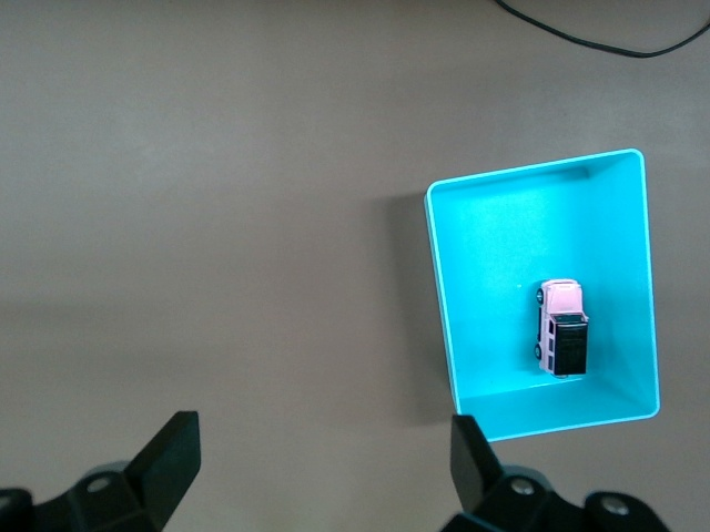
The camera's distance to point (359,433) comes out to sixty centimetres.
From the lens, point (606,488) is about sixty centimetres away.
The camera is separated from point (510,423) by fifty-two centimetres.
